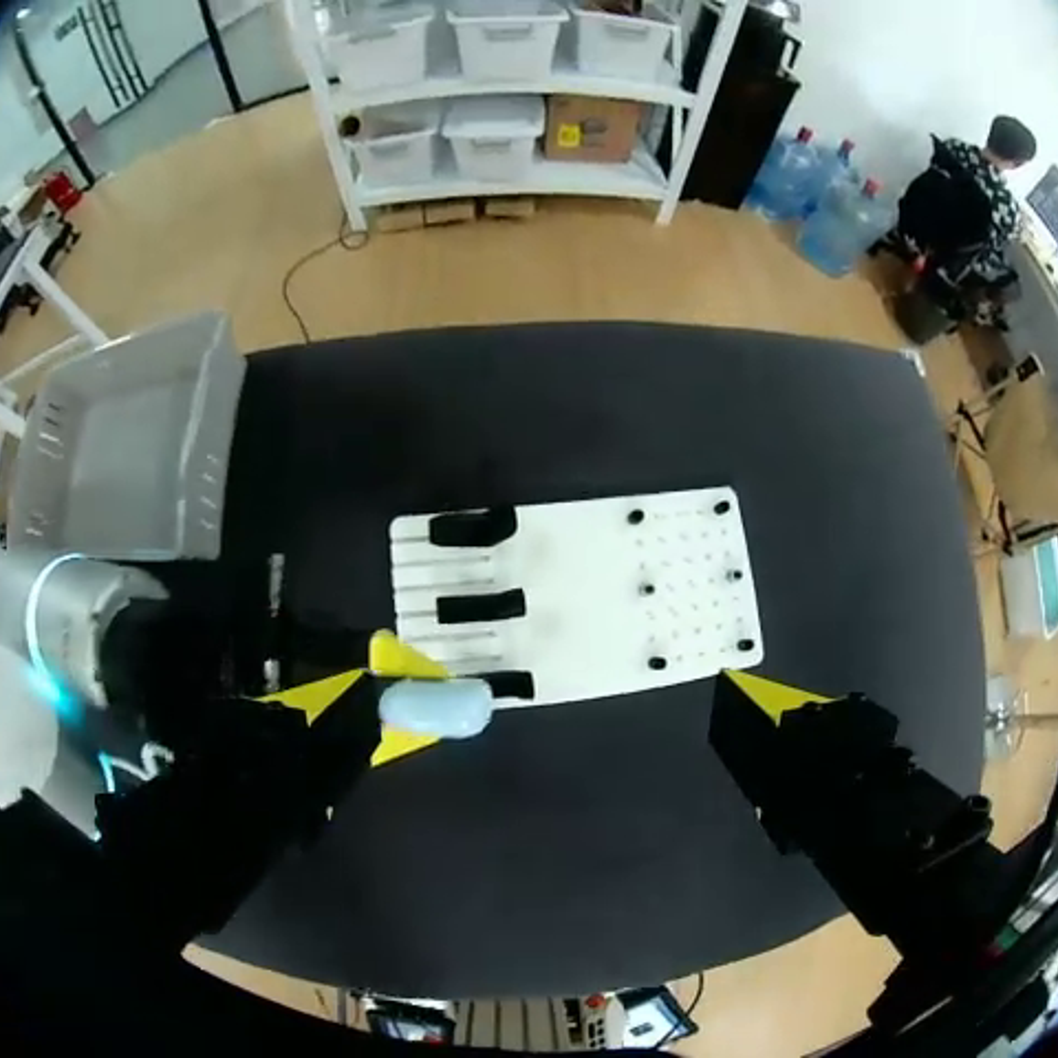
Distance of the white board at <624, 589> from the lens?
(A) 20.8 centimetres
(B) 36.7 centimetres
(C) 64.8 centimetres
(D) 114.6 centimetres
(B) 36.7 centimetres
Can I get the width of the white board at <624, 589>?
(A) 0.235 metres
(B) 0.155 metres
(B) 0.155 metres
